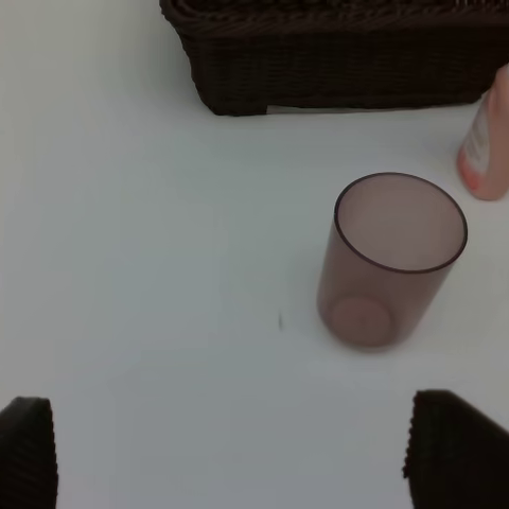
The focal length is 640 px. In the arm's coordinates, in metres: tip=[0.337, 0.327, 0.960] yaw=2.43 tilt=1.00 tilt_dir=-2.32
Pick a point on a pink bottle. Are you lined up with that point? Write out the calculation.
Pink bottle: pixel (498, 132)
Going straight down, the gripper lands: below the picture
Gap right in the picture ≈ 0.201 m
Gap up in the picture ≈ 0.267 m
Picture right, in the arm's axes = (cos(yaw), sin(yaw)) = (cos(2.43), sin(2.43)) = (-0.757, 0.653)
Picture up, in the arm's axes = (-sin(yaw), cos(yaw)) = (-0.653, -0.757)
Move = gap right × picture right + gap up × picture up = 0.201 × (-0.757, 0.653) + 0.267 × (-0.653, -0.757) = (-0.327, -0.071) m
New position = tip + move = (0.337, 0.327) + (-0.327, -0.071) = (0.010, 0.256) m
Length of the move = √((-0.327)² + (-0.071)²) = 0.335 m
Lined up (within 0.02 m)? 0.335 ≥ 0.02, so no
